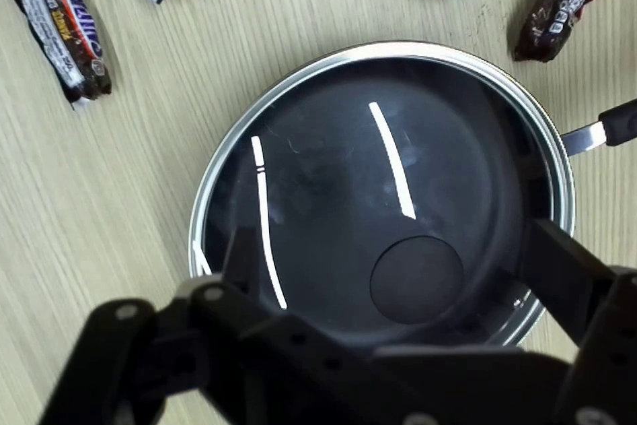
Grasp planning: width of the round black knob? 58 mm
